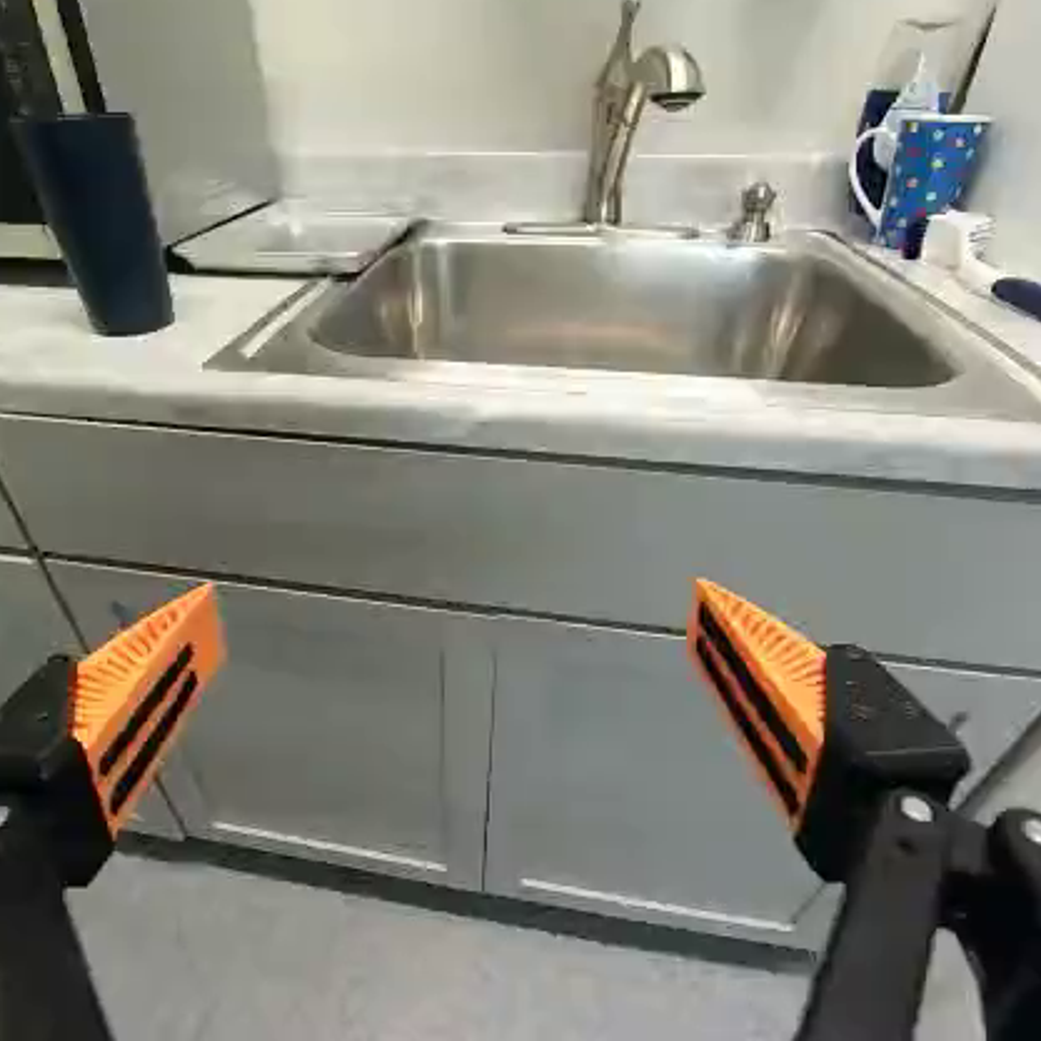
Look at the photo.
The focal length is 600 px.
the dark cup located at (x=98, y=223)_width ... 8.1 centimeters.
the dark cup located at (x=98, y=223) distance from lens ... 46.5 centimeters.
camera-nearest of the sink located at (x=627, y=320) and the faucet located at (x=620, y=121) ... The faucet.
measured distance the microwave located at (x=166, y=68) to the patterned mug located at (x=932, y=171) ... 84.5 centimeters.
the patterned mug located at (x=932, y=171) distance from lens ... 65.3 centimeters.
